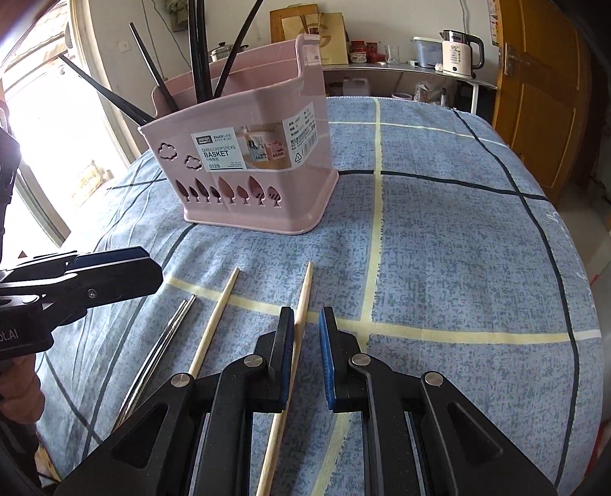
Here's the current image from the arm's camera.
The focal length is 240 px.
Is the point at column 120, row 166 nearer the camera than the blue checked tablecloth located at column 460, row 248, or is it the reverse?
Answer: The blue checked tablecloth located at column 460, row 248.
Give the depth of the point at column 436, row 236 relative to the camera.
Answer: 15.2 centimetres.
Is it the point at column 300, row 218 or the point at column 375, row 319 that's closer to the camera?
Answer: The point at column 375, row 319.
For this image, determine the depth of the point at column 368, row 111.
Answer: 34.5 centimetres.
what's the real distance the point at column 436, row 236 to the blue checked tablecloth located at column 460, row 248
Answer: 2.0 centimetres.
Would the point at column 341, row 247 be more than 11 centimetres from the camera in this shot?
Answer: Yes.
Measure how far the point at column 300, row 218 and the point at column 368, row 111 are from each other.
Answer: 29.3 centimetres.
